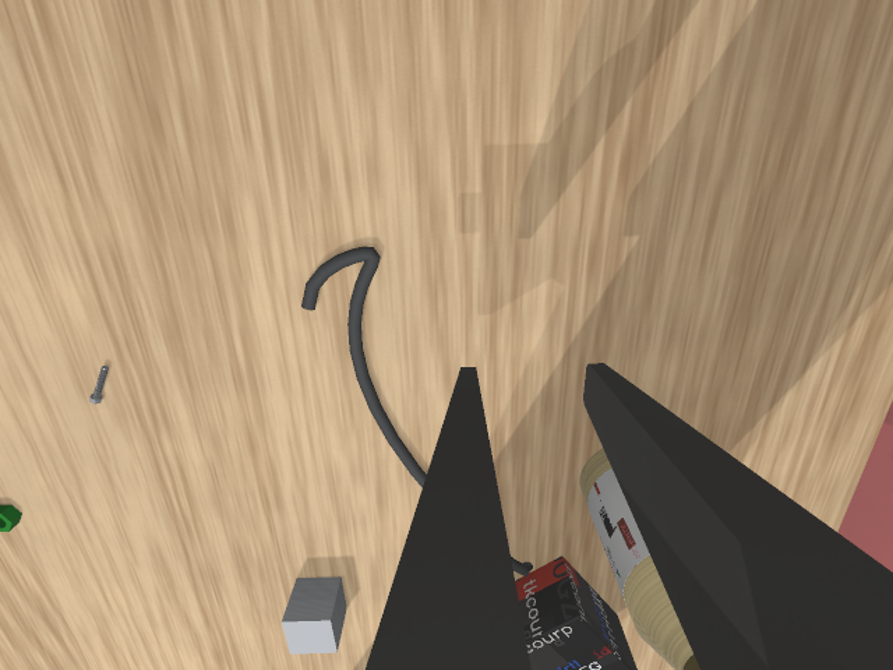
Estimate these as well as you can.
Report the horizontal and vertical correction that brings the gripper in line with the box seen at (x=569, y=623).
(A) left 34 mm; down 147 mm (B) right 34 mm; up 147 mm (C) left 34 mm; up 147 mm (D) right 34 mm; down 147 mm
D
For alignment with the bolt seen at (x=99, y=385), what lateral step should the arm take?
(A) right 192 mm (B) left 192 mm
B
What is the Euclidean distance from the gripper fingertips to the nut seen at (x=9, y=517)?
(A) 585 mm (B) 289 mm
B
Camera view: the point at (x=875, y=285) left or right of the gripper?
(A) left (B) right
B
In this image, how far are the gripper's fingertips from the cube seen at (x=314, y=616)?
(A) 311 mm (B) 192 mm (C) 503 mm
B
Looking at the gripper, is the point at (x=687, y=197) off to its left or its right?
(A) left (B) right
B
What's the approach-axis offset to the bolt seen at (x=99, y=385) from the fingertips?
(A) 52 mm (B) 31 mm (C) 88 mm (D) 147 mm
A
